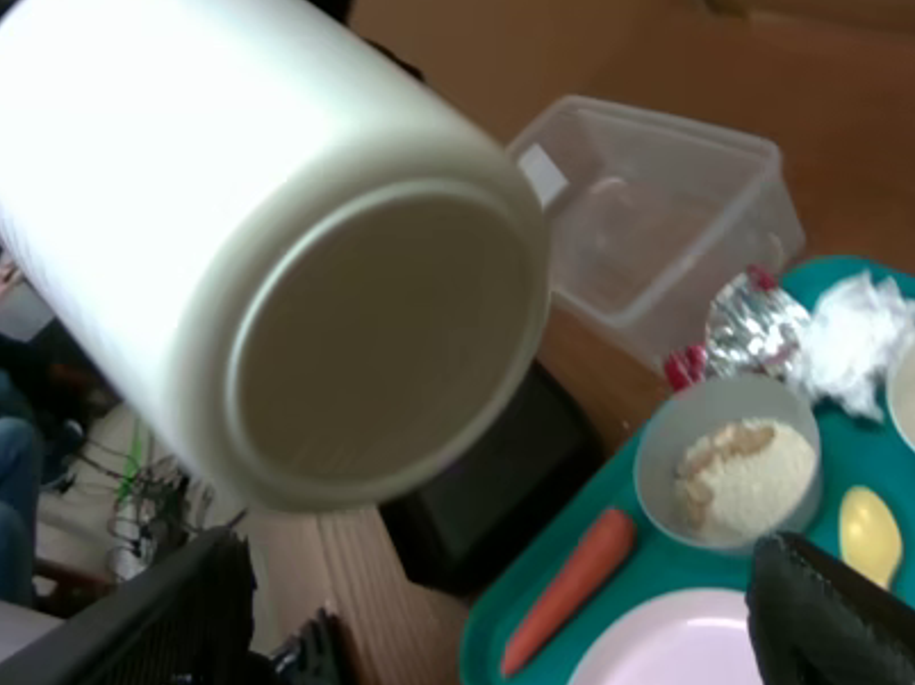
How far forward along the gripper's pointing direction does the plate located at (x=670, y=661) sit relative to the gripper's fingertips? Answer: 0.238 m
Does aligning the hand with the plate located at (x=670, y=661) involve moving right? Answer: yes
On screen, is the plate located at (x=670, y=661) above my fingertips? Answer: no
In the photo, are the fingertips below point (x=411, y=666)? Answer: no
